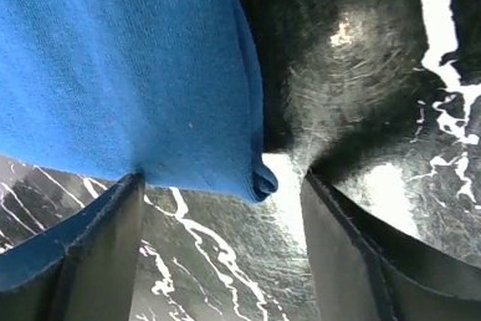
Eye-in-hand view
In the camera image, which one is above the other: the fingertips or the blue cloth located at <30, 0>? The blue cloth located at <30, 0> appears above the fingertips in the camera image.
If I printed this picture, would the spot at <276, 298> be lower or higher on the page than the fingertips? The spot at <276, 298> is lower in the picture.
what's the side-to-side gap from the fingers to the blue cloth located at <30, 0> About 1.8 in left, I think.
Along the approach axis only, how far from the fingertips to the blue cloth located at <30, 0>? That'd be 0.6 in.
